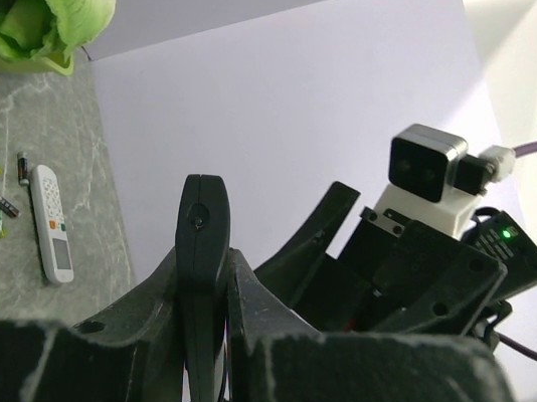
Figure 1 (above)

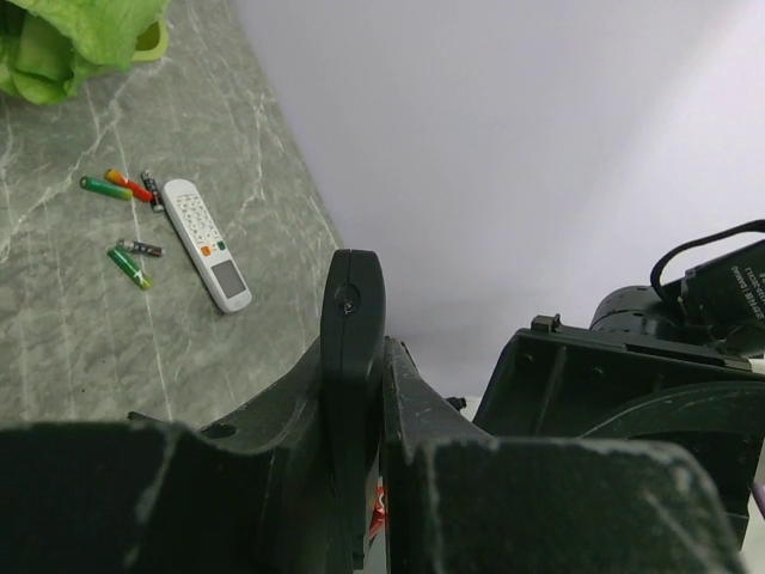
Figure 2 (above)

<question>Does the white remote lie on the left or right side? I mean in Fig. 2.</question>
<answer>left</answer>
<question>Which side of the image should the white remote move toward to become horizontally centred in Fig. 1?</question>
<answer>right</answer>
